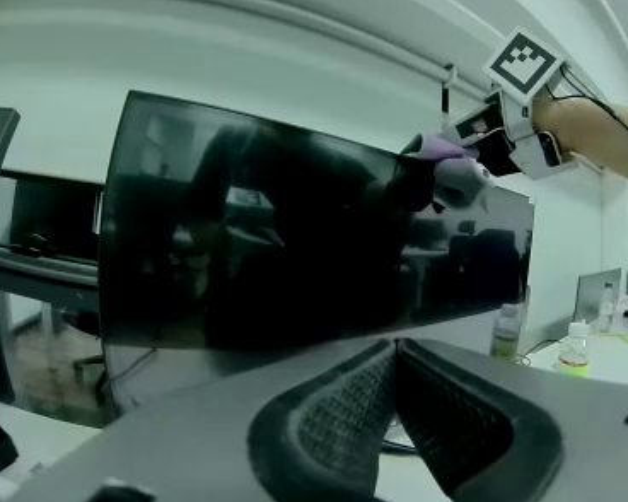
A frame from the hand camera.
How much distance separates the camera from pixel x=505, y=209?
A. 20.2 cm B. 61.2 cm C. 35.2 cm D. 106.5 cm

C

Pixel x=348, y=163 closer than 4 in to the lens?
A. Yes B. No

B

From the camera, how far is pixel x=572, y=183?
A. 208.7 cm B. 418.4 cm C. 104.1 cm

C

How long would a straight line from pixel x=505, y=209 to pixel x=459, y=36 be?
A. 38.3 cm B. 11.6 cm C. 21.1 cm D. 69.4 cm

D

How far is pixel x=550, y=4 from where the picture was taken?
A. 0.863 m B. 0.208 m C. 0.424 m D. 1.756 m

C

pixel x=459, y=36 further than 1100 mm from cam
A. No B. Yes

A

